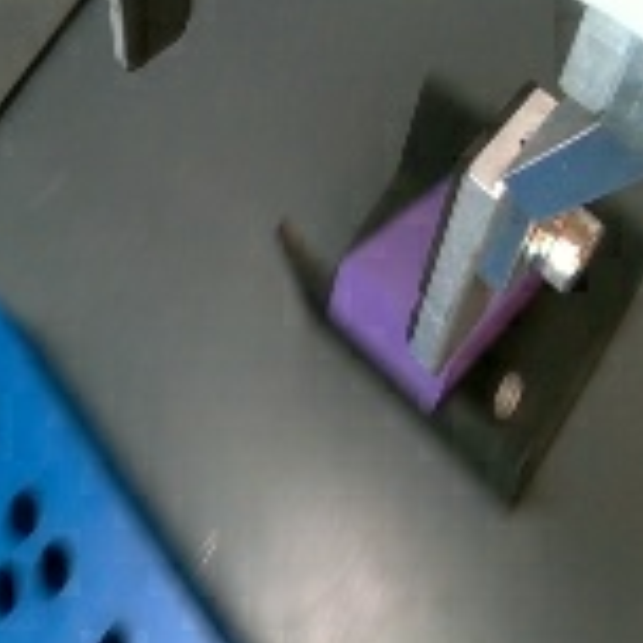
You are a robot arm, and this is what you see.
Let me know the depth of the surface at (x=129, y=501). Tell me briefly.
Maybe 0.296 m.

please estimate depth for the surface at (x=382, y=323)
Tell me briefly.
Looks like 0.263 m.

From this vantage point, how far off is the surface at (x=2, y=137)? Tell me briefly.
Looks like 0.431 m.

